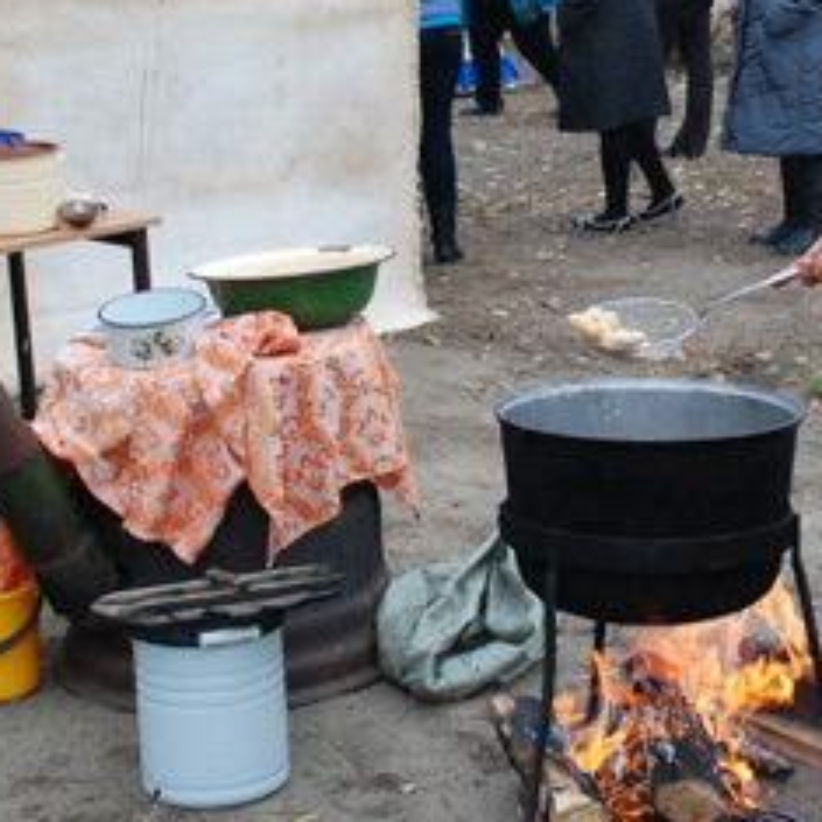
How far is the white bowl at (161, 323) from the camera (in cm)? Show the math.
Endpoints: (96, 315), (212, 315)
Physical size ≈ 25.9 cm
Size in pixels = 212 - 96 = 116 px
Focal length ≈ 1740 px
Depth = focal length · physical size / size in pixels = 1740 · 25.9 / 116 = 388.5 cm
